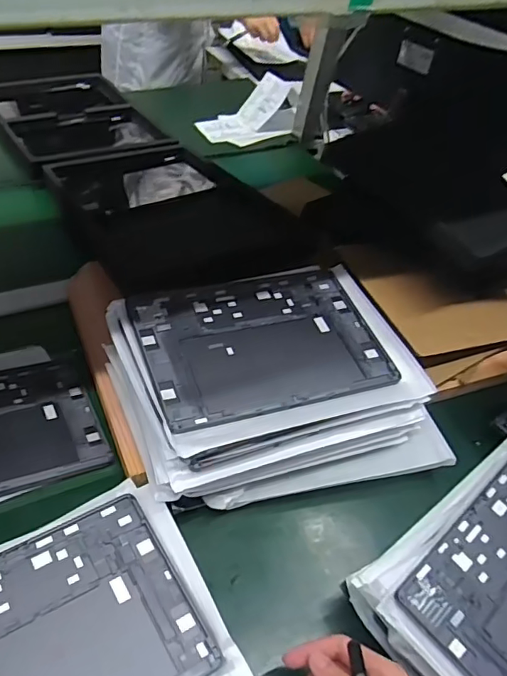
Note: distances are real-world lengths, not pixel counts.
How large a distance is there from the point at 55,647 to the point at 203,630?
11.9 cm

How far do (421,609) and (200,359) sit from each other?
289 millimetres

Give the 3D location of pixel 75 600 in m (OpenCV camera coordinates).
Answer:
(-0.148, 0.220, 0.391)

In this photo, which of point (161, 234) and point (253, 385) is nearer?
point (253, 385)

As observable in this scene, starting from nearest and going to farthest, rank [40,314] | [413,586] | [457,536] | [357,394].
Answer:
[413,586] < [457,536] < [357,394] < [40,314]

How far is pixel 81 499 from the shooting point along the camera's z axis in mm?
474

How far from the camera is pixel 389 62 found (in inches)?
49.68

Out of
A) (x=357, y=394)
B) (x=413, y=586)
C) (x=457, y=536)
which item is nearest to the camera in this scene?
(x=413, y=586)

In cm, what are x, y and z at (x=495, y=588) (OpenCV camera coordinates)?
(20.0, 21.3, 44.0)

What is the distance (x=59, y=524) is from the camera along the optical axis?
429 mm

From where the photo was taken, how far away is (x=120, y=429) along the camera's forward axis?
1.731ft

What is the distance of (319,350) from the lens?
56.3 centimetres

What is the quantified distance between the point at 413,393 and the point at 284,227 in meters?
0.367

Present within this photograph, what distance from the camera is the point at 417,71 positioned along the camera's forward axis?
109.4 cm

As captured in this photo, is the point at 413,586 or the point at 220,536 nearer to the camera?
the point at 413,586

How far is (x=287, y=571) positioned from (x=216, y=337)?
0.250m

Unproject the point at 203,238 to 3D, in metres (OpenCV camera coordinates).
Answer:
(-0.082, -0.150, 0.802)

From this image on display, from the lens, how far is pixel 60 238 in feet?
3.087

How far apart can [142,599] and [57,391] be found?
0.283 metres

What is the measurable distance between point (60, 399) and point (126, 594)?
260 millimetres

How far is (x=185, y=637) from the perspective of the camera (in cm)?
39.0

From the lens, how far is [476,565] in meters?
0.453

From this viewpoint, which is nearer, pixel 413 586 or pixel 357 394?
pixel 413 586
